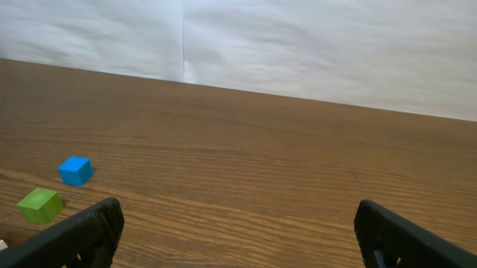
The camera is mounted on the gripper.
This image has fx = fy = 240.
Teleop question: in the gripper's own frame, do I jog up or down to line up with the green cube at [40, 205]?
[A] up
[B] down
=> [B]
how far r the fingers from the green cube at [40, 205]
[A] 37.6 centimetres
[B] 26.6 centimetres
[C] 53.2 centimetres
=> [B]
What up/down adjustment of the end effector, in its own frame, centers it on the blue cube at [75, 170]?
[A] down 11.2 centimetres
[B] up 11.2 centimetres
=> [A]
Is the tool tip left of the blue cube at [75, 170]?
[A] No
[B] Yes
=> [A]
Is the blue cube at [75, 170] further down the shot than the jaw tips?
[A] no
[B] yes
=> [A]
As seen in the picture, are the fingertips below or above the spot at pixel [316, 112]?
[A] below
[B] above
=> [A]
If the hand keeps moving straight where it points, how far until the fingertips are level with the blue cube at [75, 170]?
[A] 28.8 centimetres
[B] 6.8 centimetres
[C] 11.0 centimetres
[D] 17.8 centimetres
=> [D]
